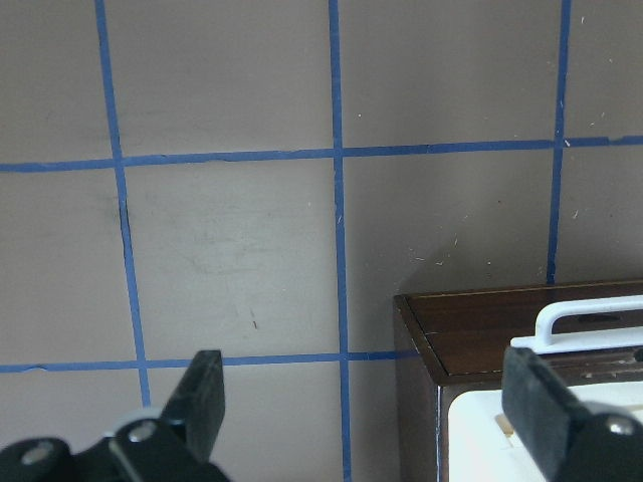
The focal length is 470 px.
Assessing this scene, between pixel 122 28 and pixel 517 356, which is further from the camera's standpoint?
pixel 122 28

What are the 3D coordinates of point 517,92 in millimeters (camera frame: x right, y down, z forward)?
(201, -157, 499)

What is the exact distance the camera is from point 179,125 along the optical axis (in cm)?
50.3

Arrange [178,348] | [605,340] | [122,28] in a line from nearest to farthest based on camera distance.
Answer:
[605,340] → [122,28] → [178,348]

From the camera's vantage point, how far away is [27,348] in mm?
549

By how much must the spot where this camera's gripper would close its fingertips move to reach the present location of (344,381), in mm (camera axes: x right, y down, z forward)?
(6, 129, 399)

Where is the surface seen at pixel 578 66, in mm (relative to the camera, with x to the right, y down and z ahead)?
(263, -183, 494)

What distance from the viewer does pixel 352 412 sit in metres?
0.566

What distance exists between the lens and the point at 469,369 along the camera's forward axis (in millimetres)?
359

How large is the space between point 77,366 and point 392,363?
1.219ft

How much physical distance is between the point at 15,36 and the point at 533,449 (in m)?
0.590

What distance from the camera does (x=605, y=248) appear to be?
53.0cm

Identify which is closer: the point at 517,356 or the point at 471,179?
the point at 517,356

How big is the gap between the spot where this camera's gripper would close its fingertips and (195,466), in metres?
0.087

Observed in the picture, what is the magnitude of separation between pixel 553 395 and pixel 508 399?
29 millimetres

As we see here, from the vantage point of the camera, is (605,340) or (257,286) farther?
(257,286)

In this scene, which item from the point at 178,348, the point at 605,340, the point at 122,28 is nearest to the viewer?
the point at 605,340

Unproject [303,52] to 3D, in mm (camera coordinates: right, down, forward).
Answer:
(-26, -196, 491)

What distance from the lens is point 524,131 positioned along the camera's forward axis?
50.6 centimetres

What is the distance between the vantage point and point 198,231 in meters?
0.524

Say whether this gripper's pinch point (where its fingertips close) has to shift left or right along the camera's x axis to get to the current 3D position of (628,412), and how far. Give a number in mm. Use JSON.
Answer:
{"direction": "right", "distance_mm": 181}

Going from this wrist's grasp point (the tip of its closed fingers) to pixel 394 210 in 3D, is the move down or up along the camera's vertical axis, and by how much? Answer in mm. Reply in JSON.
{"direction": "up", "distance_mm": 72}

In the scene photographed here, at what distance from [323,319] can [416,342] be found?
0.527 feet

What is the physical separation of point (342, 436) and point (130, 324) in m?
0.285

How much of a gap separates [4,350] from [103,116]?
302 mm

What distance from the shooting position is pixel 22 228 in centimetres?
52.3

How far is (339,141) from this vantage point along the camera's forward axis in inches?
19.97
